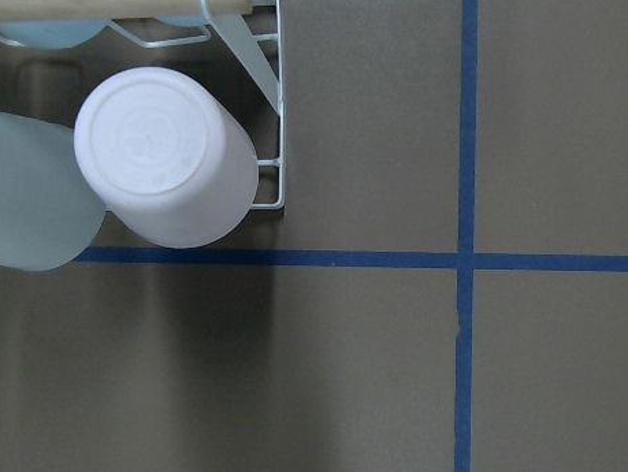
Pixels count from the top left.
The difference in camera distance, the point at 327,115 minus the point at 149,175, is 15.4 cm.
The point at 568,297 and the point at 149,175 sit about 26.4 cm from each other.
The distance between the lens and the point at 262,200 is 39.7 cm.
